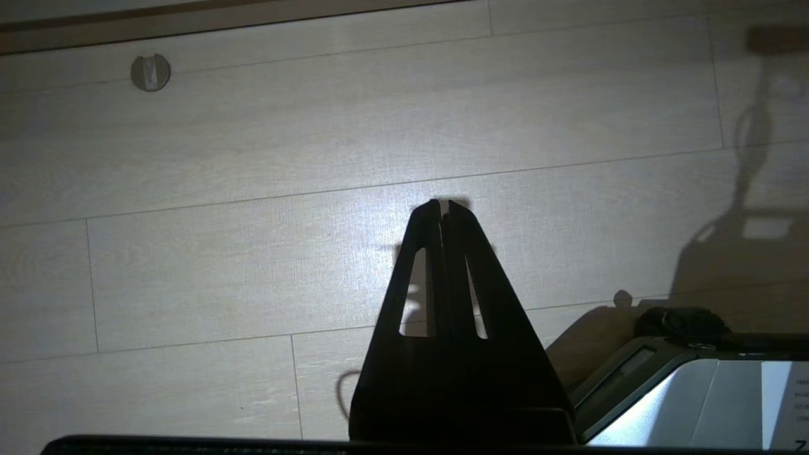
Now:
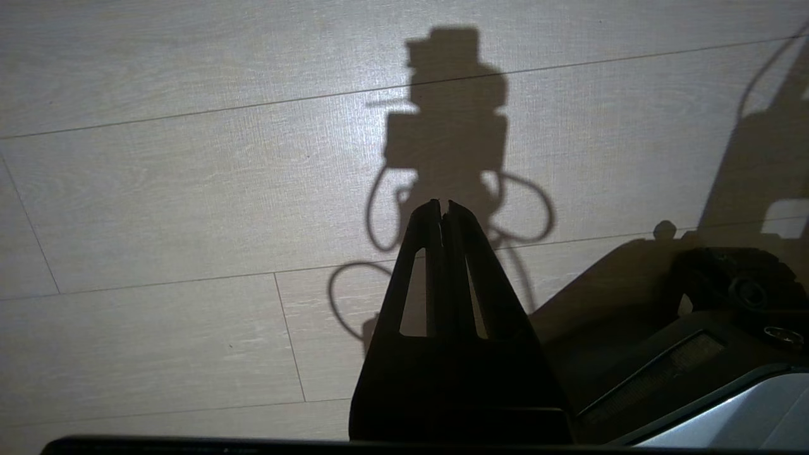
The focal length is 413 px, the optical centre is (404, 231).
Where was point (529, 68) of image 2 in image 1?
[499, 171]
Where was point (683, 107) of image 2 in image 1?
[619, 200]
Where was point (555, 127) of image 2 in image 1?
[523, 214]
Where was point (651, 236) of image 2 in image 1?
[612, 304]
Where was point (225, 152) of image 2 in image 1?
[264, 230]
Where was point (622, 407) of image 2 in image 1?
[586, 413]
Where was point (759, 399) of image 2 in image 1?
[680, 384]
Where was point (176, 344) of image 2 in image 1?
[192, 405]
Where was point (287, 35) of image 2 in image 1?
[322, 147]
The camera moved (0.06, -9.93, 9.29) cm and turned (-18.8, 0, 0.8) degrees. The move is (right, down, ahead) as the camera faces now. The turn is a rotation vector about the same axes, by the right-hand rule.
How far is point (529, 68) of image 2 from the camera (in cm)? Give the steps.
In image 1: (499, 171)
Lens distortion: small
Corrected for the turn = (499, 171) rotated by (18.8, 0, -0.8) degrees = (508, 18)
Parallax in y = 18 − 68 = -50 px
Pixels from centre = 18 − 231 = -213 px
Depth = (focal length × move down − pixels from centre × move ahead) / parallax = (413 × (-9.93) − (-213) × 9.29) / (-50) = (-4101.09 − (-1978.77)) / (-50) = -2122.32 / (-50) = 42.4 cm
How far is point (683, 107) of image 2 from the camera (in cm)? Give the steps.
In image 1: (619, 200)
Lens distortion: small
Corrected for the turn = (619, 200) rotated by (18.8, 0, -0.8) degrees = (636, 51)
Parallax in y = 51 − 107 = -56 px
Pixels from centre = 51 − 231 = -180 px
Depth = (focal length × move down − pixels from centre × move ahead) / parallax = (413 × (-9.93) − (-180) × 9.29) / (-56) = (-4101.09 − (-1672.2)) / (-56) = -2428.89 / (-56) = 43.4 cm
